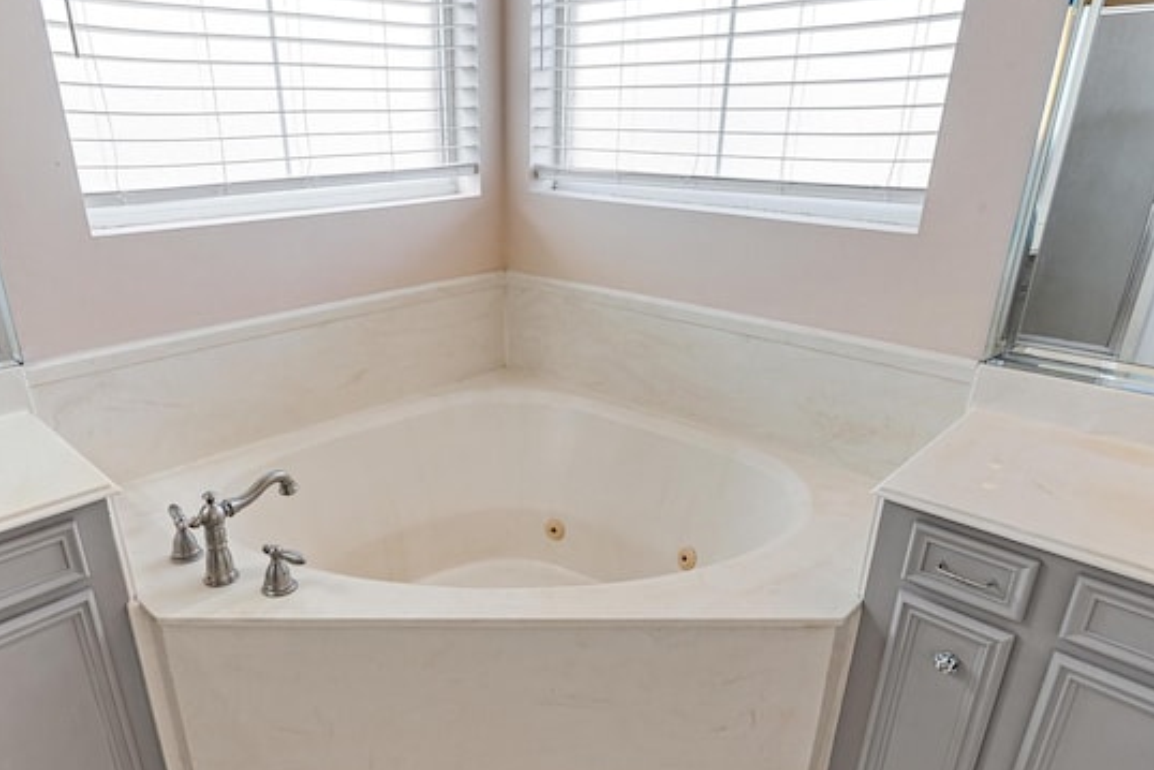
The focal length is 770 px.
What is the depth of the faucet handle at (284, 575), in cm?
143.3
